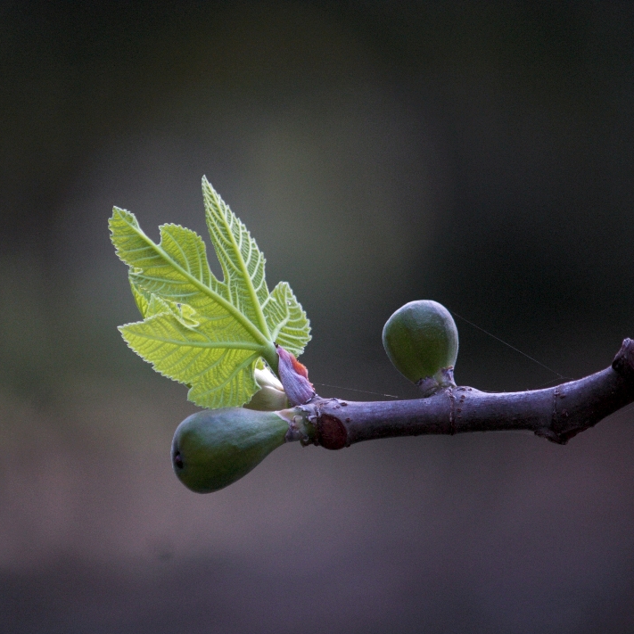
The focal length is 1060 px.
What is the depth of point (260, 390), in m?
0.27
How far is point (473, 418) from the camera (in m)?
0.23
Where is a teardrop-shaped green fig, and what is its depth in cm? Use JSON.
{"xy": [224, 446], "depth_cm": 24.2}
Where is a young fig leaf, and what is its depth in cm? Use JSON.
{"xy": [207, 305], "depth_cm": 26.6}
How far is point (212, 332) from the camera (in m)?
0.27
